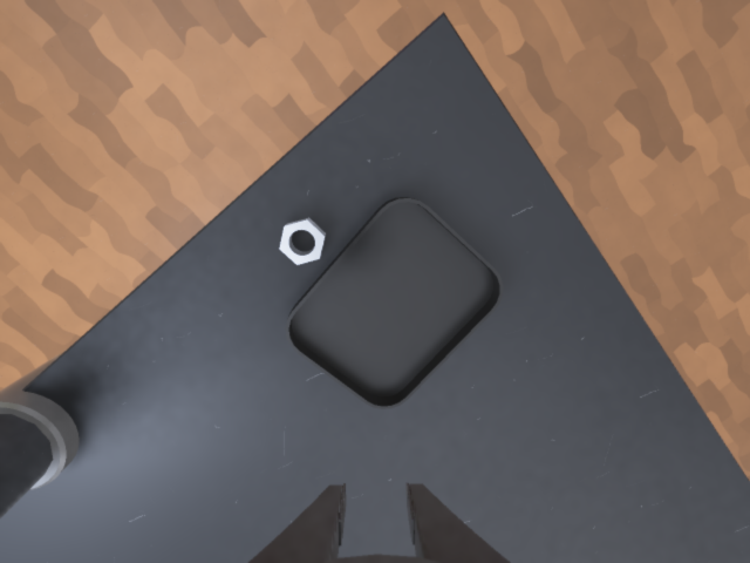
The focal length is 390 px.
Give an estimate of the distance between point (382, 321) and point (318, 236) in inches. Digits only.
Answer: 3.8
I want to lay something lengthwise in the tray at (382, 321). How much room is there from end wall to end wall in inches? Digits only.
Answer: 6.2
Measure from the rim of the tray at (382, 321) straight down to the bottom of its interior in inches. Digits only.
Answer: 0.6
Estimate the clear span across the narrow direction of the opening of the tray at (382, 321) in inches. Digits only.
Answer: 4.9
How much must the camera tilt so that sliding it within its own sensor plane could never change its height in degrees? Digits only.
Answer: 16
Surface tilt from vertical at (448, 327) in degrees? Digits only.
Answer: 90
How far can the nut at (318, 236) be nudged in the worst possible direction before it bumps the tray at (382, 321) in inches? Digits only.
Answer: 0.4
